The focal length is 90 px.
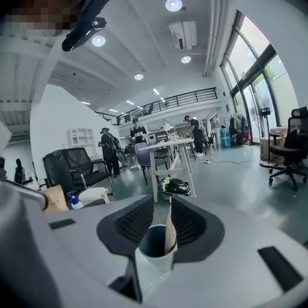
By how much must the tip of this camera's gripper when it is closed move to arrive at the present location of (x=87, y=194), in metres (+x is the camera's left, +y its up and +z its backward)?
(0.684, -0.362, -0.678)

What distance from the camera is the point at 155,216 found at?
0.887m

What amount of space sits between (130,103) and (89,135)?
212.98 inches

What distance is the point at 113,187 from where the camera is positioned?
6.229 feet

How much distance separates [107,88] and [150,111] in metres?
3.913

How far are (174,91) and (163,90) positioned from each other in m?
0.889

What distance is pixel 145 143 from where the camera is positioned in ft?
6.192

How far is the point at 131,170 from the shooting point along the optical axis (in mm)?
3084

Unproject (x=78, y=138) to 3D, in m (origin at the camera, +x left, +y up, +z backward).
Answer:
(2.778, 0.541, -2.834)

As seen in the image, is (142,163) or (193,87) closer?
(142,163)

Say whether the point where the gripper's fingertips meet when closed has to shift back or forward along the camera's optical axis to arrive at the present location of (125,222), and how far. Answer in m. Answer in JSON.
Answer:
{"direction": "back", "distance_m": 0.047}

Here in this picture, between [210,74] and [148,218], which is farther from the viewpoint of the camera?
[210,74]

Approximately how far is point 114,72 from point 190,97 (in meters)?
5.267

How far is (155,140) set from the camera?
4251 millimetres

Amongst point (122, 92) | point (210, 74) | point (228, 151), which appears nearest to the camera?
point (228, 151)

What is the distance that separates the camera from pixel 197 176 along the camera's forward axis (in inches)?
63.08

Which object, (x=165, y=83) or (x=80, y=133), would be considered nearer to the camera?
(x=80, y=133)

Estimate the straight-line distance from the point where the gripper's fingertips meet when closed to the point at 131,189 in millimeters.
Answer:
1724

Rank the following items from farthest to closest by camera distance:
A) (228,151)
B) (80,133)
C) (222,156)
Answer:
(80,133)
(228,151)
(222,156)

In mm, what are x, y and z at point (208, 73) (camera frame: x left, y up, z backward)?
(-3270, 5034, -3884)

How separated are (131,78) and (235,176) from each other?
7.617m

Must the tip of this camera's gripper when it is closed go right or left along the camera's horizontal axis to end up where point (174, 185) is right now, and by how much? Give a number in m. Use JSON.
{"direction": "right", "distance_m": 0.250}

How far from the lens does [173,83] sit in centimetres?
513.7

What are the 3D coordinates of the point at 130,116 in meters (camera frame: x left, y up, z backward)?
(1.948, 3.022, -6.973)

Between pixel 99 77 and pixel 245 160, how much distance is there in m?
8.533

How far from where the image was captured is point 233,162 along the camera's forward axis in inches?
66.74

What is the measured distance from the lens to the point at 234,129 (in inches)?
117.44
